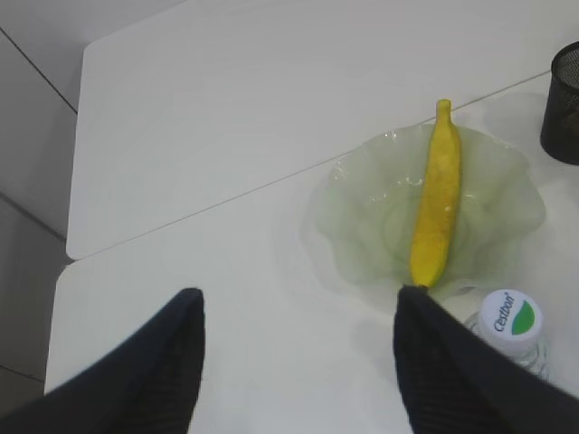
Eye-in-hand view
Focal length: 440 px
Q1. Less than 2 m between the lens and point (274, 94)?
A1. yep

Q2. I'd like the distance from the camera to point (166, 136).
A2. about 0.725 m

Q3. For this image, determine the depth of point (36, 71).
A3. about 1.015 m

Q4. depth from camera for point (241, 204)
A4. about 0.592 m

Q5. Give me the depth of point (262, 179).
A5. about 0.608 m

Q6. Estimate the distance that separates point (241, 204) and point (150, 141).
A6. about 0.238 m

